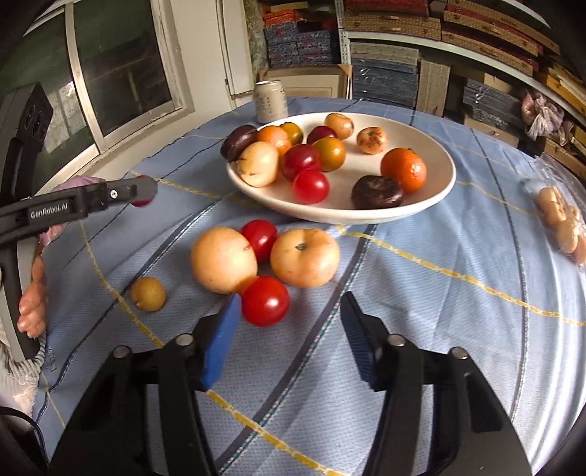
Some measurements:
> Which has the larger depth value, the point at (453, 206) or the point at (175, 313)?
the point at (453, 206)
> Estimate how far from the lens the point at (267, 268) is.
16.2 cm
> Estimate how far from the lens the point at (269, 60) is.
125.3 cm
> Is the point at (365, 140) more remote from the camera than the point at (163, 279)?
yep
